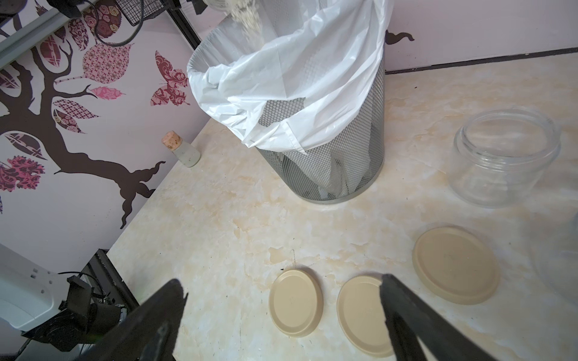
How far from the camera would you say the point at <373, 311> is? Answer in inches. 10.4
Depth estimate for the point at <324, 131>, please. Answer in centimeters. 21.9
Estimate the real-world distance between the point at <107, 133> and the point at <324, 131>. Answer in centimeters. 72.7
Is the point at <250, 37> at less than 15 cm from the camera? no
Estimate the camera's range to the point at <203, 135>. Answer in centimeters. 78.6
